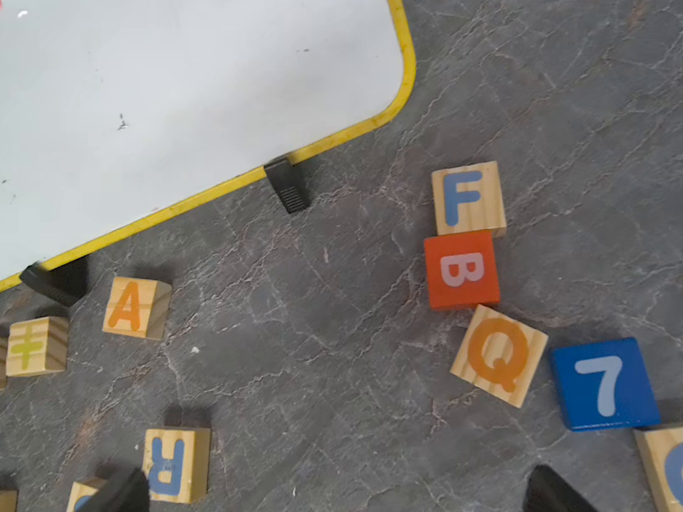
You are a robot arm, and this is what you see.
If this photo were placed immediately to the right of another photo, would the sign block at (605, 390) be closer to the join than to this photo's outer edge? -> no
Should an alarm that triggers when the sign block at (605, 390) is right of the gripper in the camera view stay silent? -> no
